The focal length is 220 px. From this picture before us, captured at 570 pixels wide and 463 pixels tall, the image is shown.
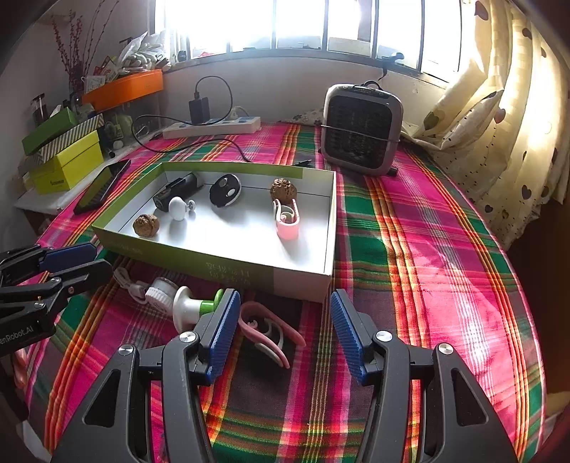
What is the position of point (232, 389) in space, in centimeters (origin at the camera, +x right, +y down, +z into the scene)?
(-3.2, 9.4, 11.1)

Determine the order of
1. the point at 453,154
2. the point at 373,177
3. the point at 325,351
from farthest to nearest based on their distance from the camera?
the point at 453,154, the point at 373,177, the point at 325,351

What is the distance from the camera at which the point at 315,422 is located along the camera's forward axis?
9.6 cm

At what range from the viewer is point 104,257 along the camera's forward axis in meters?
0.185

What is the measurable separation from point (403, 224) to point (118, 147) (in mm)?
726

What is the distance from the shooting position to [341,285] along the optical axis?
0.559 ft

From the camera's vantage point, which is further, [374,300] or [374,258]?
[374,258]

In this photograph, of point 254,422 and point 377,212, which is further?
point 377,212

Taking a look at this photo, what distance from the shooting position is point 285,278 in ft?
0.474

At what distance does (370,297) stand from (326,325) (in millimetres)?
45

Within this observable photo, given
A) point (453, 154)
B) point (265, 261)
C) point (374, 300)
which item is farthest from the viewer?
point (453, 154)

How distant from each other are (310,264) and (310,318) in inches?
1.98

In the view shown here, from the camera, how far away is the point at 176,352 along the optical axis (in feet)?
0.214

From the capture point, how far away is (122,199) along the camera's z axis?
0.679 ft

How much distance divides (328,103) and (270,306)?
0.283 meters

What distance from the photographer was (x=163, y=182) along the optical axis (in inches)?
10.95

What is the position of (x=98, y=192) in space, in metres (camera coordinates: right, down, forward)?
(-0.316, -0.080, 0.271)

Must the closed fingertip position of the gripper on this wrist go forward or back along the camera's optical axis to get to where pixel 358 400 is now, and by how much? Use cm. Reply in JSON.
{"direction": "back", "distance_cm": 2.5}

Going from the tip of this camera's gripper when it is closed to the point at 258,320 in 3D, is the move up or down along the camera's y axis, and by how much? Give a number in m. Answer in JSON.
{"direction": "down", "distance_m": 0.020}

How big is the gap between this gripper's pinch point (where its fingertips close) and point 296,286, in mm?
22

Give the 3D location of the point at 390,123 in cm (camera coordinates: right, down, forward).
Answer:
(14.4, -15.5, 23.8)

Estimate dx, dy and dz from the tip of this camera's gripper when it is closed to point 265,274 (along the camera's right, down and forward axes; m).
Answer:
(-0.013, -0.013, 0.016)

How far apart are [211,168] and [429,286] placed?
278 millimetres

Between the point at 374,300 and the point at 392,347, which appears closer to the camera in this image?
the point at 392,347

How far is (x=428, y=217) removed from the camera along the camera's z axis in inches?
9.62

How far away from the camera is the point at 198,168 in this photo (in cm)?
26.3

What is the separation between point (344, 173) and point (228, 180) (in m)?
0.175
